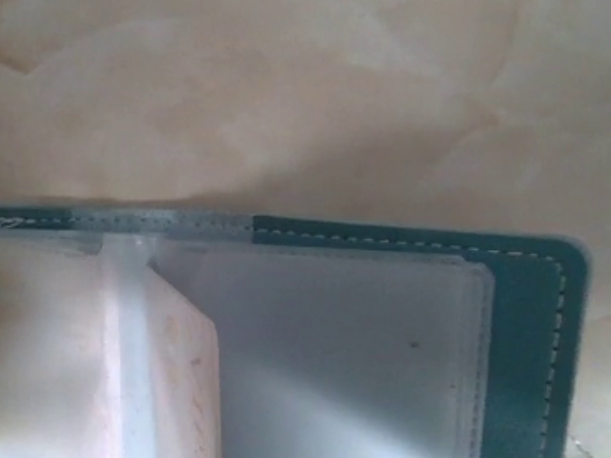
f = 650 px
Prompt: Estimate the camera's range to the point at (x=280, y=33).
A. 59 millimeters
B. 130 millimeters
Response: B. 130 millimeters

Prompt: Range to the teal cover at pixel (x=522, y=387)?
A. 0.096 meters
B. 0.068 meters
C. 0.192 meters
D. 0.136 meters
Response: D. 0.136 meters

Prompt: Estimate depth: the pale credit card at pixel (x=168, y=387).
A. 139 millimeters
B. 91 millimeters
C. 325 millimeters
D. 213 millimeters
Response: A. 139 millimeters

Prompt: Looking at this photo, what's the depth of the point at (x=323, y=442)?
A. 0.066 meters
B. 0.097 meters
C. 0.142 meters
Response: C. 0.142 meters

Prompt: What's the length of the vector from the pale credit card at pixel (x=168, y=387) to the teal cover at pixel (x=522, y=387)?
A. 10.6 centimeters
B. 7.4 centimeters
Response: B. 7.4 centimeters

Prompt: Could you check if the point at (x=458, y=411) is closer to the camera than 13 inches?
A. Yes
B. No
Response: A. Yes

